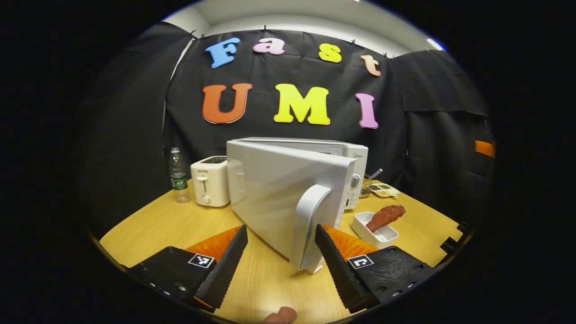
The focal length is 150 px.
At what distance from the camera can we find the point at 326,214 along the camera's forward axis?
0.144 metres

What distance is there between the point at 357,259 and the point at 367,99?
1024 mm

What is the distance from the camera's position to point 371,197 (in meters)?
0.526

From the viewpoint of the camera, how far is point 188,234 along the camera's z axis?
0.819 feet

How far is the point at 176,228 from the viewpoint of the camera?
0.252 meters

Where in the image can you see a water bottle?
[178, 176]

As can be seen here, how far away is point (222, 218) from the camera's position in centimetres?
34.8

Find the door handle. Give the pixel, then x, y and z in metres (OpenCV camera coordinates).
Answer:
[310, 225], at (0.026, 0.071, 0.133)

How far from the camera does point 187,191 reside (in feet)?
1.334

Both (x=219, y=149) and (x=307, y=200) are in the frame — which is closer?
(x=307, y=200)

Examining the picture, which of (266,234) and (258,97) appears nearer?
(266,234)

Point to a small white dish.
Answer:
(375, 234)

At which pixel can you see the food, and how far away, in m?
(385, 216), 0.282 m

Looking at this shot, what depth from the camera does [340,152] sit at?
36.4cm

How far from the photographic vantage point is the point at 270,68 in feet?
2.282

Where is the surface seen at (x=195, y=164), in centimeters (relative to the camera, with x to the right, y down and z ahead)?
(-27.7, 0.2, 38.2)

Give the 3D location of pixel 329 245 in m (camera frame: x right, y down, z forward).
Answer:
(0.037, 0.077, 0.098)

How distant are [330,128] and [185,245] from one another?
0.880 metres

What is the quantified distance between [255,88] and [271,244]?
2.705 feet

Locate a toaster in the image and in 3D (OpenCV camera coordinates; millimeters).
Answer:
(210,180), at (-217, 54, 377)

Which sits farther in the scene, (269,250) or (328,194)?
(269,250)

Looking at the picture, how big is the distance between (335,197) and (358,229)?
0.253 meters
